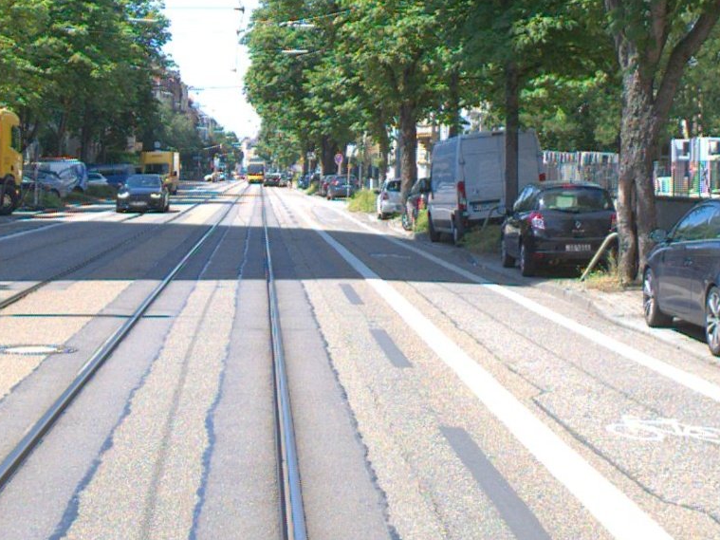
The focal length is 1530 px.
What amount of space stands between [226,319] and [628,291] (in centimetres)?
654

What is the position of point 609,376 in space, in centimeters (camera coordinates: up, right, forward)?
(-79, 196, 1220)

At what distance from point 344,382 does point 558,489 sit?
375 centimetres

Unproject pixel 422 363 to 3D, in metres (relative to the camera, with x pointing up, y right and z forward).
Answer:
(-0.71, 0.50, 12.52)

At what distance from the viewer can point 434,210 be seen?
38006 mm

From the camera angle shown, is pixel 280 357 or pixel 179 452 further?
pixel 280 357

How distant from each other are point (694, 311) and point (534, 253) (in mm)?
9074

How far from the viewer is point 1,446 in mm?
8461

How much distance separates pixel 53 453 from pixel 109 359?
4262mm

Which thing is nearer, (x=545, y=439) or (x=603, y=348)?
(x=545, y=439)

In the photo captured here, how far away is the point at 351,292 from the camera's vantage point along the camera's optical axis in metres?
19.4

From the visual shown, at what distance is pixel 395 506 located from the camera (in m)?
7.16

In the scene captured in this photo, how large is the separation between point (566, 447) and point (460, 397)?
6.40 feet

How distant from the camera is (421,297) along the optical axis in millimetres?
19408

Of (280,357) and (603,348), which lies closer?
(280,357)

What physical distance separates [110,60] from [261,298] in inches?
2260

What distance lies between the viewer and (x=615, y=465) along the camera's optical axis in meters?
8.34

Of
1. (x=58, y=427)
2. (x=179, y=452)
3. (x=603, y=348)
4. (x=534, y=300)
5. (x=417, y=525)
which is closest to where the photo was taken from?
(x=417, y=525)

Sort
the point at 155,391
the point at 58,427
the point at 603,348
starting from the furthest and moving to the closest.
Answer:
1. the point at 603,348
2. the point at 155,391
3. the point at 58,427

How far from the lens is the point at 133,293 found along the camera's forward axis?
18.8m

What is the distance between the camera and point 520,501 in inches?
289

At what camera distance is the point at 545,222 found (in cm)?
2481

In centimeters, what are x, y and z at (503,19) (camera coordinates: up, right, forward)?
(463, 278, 2961)
